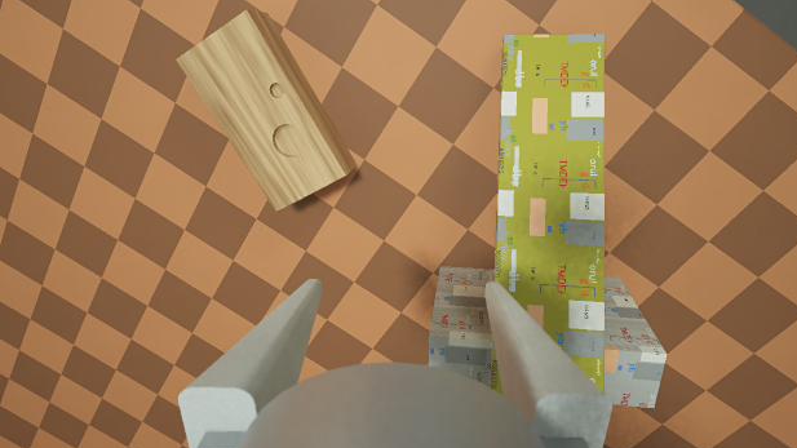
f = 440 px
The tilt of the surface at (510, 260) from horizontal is 28°.
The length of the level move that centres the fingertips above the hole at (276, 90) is 4.5 inches.
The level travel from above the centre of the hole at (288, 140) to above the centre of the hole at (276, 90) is 1.2 inches.
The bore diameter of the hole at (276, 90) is 0.4 inches.
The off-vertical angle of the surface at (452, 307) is 0°.
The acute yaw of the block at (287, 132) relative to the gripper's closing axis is 60°.
